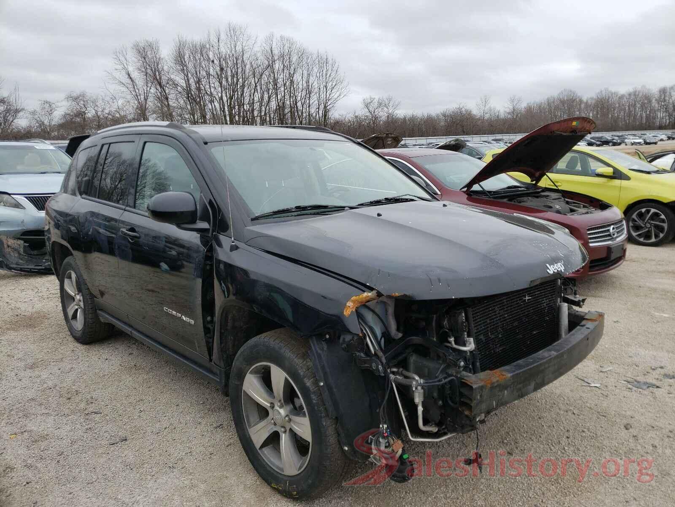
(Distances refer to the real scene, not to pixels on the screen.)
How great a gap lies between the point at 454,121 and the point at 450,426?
68.7 meters

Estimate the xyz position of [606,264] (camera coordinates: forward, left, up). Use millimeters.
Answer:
(5691, -3151, -131)

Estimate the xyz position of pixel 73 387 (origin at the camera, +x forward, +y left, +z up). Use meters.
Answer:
(3.79, 2.06, -1.04)

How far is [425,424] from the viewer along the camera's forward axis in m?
2.14

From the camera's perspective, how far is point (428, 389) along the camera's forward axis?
6.64ft

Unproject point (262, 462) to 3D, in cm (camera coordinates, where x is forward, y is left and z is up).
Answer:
(254, 39, -110)

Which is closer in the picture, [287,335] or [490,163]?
[287,335]

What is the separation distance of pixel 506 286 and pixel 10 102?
41550 millimetres

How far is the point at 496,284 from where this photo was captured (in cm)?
206

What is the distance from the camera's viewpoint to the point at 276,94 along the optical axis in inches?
1582

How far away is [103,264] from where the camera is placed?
3.74m

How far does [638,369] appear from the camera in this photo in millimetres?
3762

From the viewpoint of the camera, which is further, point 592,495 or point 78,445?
point 78,445

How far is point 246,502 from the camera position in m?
2.47

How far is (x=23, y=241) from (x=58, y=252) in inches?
116

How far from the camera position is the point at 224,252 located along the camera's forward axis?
261 cm

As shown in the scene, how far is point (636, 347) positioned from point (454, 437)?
2.24m

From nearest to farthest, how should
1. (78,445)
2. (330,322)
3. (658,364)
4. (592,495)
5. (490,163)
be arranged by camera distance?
(330,322) < (592,495) < (78,445) < (658,364) < (490,163)

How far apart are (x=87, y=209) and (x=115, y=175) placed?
17.4 inches

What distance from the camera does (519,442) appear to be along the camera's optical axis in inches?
113

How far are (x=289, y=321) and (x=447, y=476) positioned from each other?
127 centimetres

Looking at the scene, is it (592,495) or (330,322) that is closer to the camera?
(330,322)

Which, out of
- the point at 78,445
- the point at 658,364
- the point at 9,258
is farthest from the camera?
the point at 9,258
